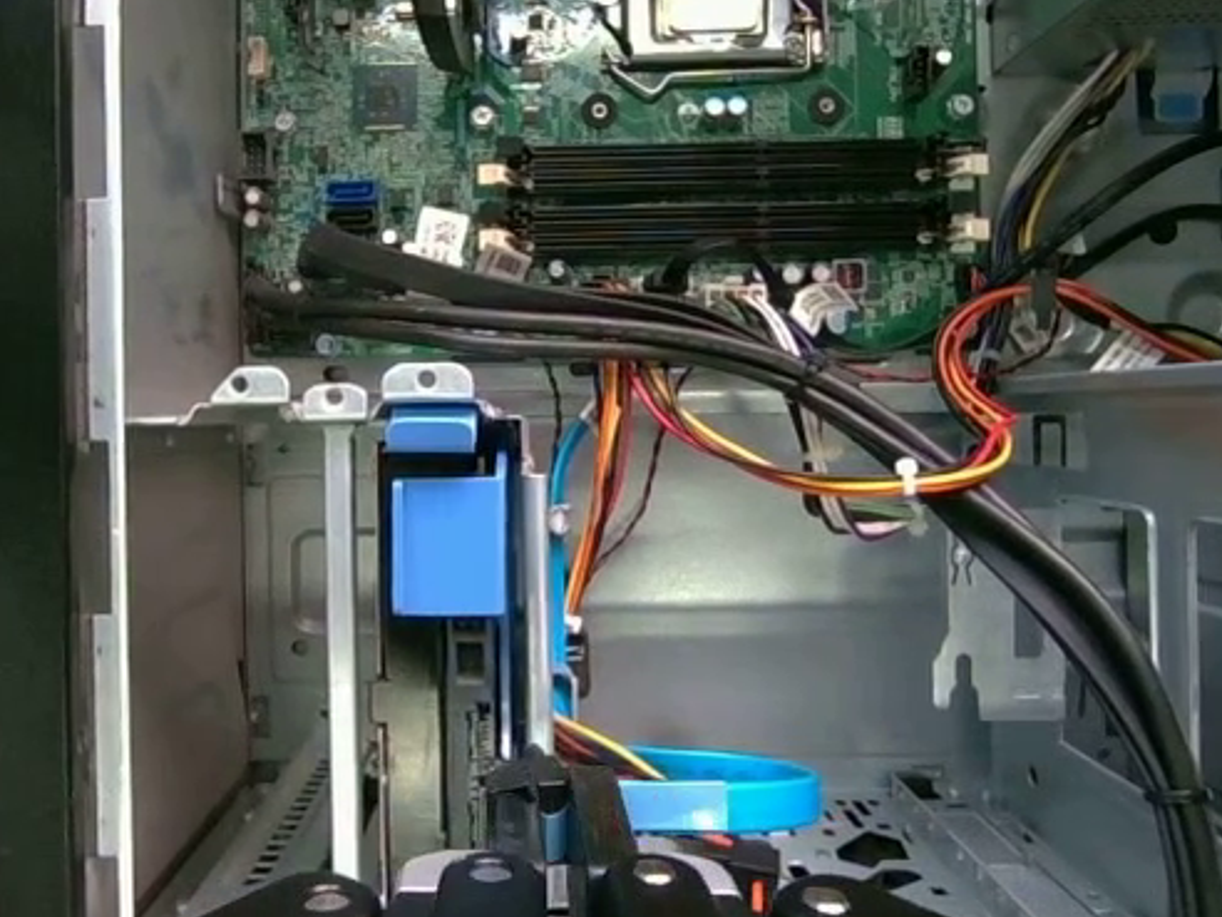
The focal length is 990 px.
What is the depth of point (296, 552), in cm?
34.3
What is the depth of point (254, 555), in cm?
34.2
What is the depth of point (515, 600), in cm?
19.7
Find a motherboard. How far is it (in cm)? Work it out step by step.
Position in the image: (562, 43)
Edges: (242, 78), (979, 78)
Size in pixels = 979 − 242 = 737 px
True size ≈ 24.6 cm
Depth = focal length × true size ÷ size in pixels = 990 × 24.6 ÷ 737 = 33.0 cm
